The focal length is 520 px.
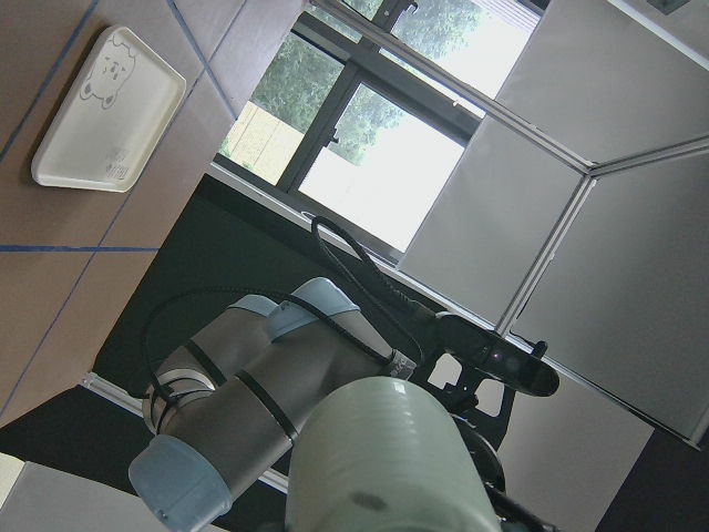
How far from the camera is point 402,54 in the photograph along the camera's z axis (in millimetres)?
1372

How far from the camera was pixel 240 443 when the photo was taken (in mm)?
391

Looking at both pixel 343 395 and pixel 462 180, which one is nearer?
pixel 343 395

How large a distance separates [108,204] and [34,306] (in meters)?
0.204

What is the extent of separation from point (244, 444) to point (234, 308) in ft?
0.817

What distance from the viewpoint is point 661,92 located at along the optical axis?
263.9cm

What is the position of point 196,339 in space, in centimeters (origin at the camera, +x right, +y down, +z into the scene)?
(-18.1, 8.1, 59.1)

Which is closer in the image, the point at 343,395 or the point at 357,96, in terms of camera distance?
the point at 343,395

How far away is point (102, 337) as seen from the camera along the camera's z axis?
4.285 feet

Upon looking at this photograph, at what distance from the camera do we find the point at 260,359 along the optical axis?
45.0 centimetres

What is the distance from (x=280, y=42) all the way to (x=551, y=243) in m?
0.893

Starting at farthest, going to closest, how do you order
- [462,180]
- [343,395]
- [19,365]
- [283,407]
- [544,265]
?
[462,180] > [544,265] > [19,365] > [283,407] > [343,395]

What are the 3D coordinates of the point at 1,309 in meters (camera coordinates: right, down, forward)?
(-0.512, 0.059, 0.743)

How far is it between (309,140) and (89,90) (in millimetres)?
2199

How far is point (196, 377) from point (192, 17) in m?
0.578

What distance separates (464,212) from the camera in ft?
8.712

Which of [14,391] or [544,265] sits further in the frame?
[544,265]

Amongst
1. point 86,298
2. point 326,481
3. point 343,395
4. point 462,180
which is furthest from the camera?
point 462,180

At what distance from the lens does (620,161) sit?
1.295m

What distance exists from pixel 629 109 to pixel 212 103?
7.706 ft

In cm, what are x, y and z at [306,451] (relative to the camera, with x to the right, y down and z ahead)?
(-1.5, 5.5, 15.5)

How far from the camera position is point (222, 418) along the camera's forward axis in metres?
0.399

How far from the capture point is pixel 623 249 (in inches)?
104.13
